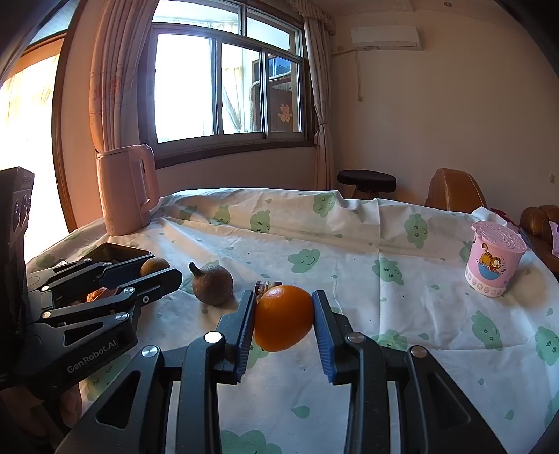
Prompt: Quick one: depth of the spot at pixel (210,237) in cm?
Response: Approx. 38.5 centimetres

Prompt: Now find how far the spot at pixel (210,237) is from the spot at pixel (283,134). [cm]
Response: Approx. 187.7 centimetres

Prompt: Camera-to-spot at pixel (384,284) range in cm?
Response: Approx. 24.8 centimetres

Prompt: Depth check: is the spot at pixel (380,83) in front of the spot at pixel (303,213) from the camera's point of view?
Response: No

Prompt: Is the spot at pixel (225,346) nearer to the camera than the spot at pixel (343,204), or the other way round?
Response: The spot at pixel (225,346)

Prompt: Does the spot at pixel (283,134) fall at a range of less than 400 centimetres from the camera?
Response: Yes

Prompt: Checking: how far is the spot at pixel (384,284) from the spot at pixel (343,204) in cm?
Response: Approx. 18.3 centimetres

